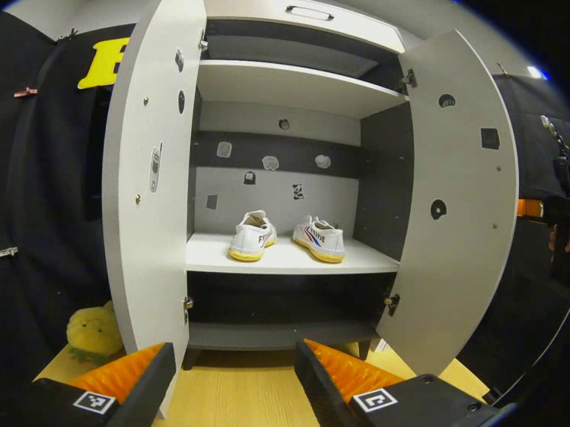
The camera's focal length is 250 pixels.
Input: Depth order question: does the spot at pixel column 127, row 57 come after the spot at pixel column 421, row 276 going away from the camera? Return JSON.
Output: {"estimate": false}
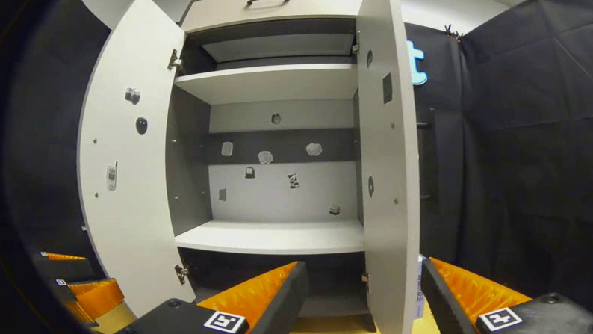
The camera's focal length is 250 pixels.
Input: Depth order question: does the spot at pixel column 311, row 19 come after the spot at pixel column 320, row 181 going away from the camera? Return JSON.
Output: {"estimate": false}
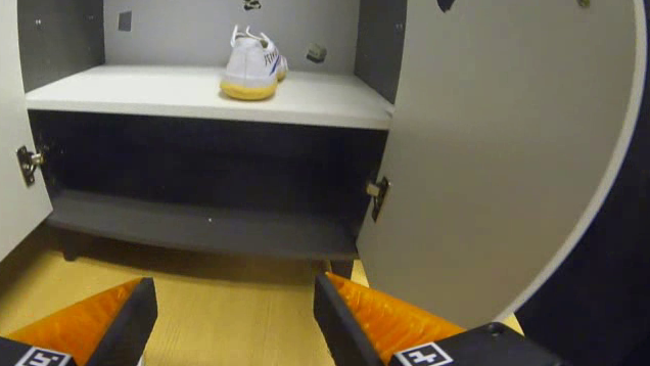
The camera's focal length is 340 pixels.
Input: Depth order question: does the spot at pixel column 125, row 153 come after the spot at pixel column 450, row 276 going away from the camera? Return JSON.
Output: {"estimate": true}
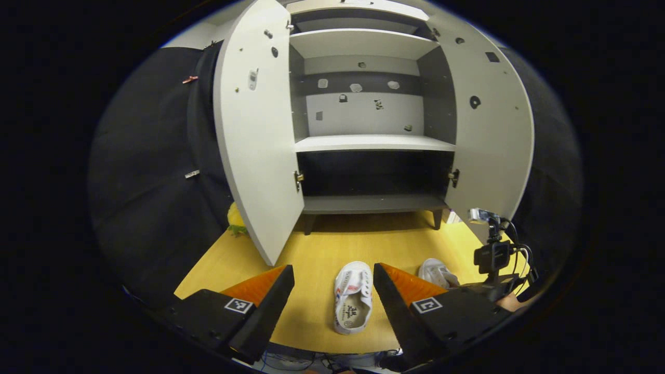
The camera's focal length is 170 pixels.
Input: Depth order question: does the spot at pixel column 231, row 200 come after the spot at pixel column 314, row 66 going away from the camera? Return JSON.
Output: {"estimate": true}
